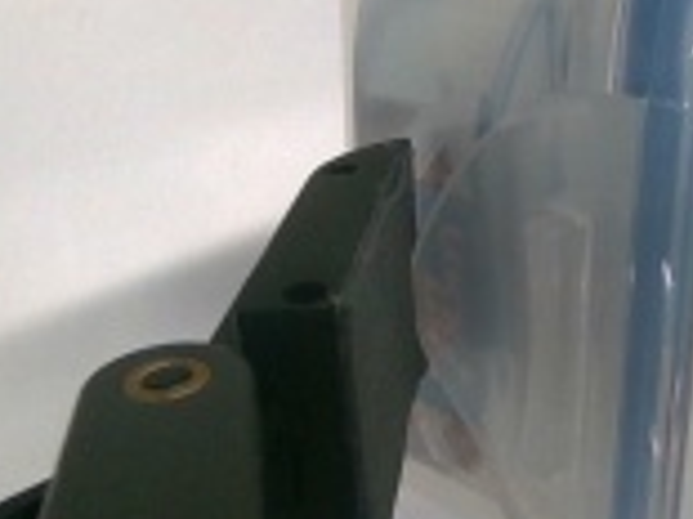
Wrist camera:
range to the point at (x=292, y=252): 9 cm
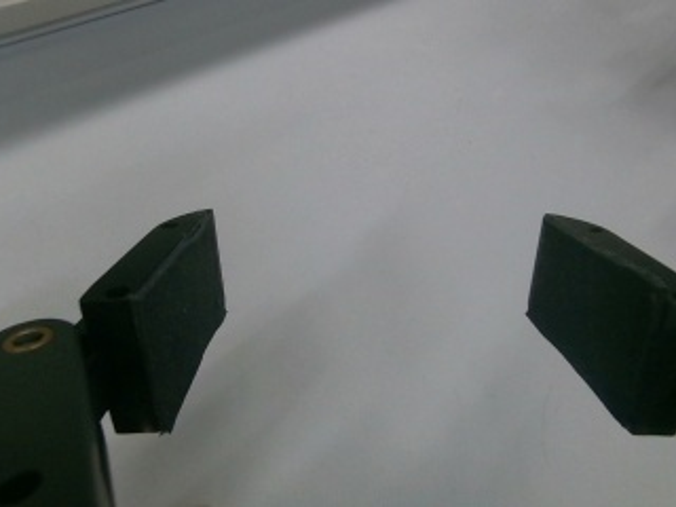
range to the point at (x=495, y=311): 16 cm
